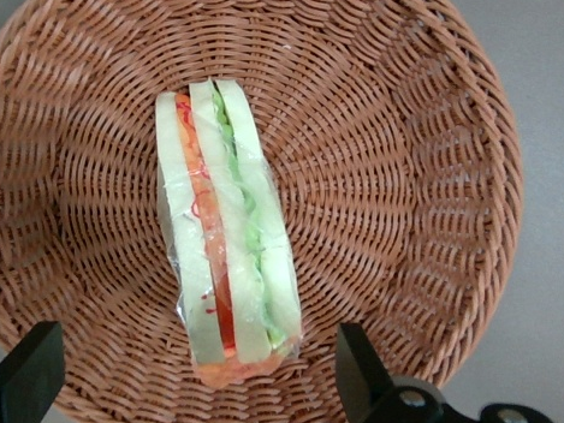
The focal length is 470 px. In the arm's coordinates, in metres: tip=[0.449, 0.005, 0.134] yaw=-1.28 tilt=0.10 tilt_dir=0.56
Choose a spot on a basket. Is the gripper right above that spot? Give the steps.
Basket: pixel (415, 188)
Spot straight below the gripper: (207, 313)
Gap right in the image ≈ 0.114 m
Gap up in the image ≈ 0.040 m
Image right, in the arm's axes = (cos(yaw), sin(yaw)) = (cos(-1.28), sin(-1.28)) = (0.287, -0.958)
Image up, in the arm's axes = (-sin(yaw), cos(yaw)) = (0.958, 0.287)
Move = gap right · image right + gap up · image up = 0.114 · (0.287, -0.958) + 0.040 · (0.958, 0.287) = (0.071, -0.098) m
Goal = tip + move = (0.449, 0.005) + (0.071, -0.098) = (0.520, -0.093) m
Distance to move = √(0.071² + (-0.098)²) = 0.121 m
Lined up (within 0.02 m)? 0.121 ≥ 0.02, so no
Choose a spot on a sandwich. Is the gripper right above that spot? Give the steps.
Sandwich: pixel (225, 236)
Spot straight below the gripper: (207, 313)
Gap right in the image ≈ 0.006 m
Gap up in the image ≈ 0.027 m
Image right, in the arm's axes = (cos(yaw), sin(yaw)) = (cos(-1.28), sin(-1.28)) = (0.287, -0.958)
Image up, in the arm's axes = (-sin(yaw), cos(yaw)) = (0.958, 0.287)
Move = gap right · image right + gap up · image up = 0.006 · (0.287, -0.958) + 0.027 · (0.958, 0.287) = (0.028, 0.002) m
Goal = tip + move = (0.449, 0.005) + (0.028, 0.002) = (0.477, 0.007) m
Distance to move = √(0.028² + 0.002²) = 0.028 m
Lined up (within 0.02 m)? 0.028 ≥ 0.02, so no
